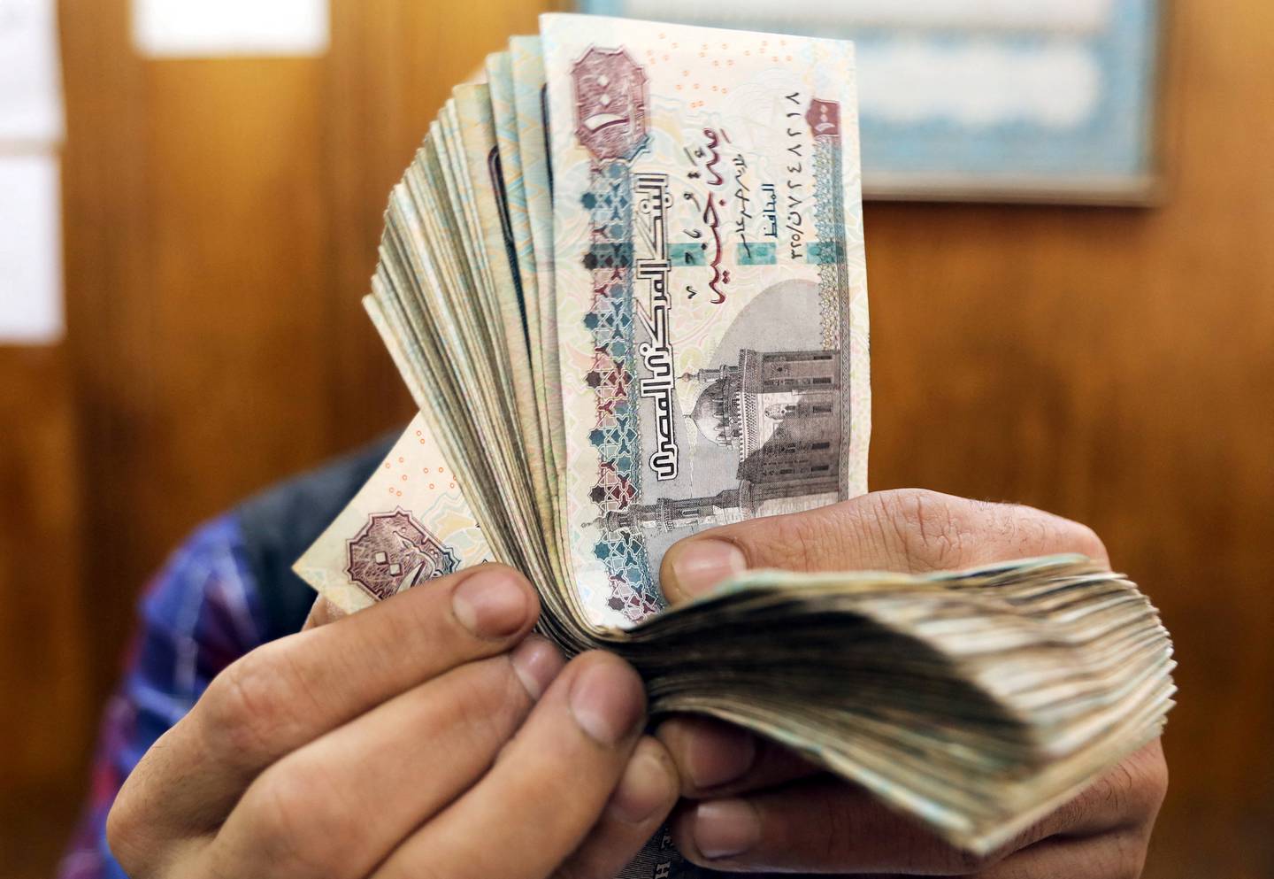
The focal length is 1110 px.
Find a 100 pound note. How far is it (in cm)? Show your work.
Position in the image: (700, 286)
Opposite edges: (659, 606), (709, 31)
Size in the image = √((709 - 659)² + (606 - 31)²) = 577 px
Real size ≈ 13.0 cm
Depth = focal length × real size / size in the image = 1110 × 13.0 / 577 = 25.0 cm
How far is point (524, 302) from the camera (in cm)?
24.1
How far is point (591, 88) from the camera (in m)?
0.24
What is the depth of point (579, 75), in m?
0.24
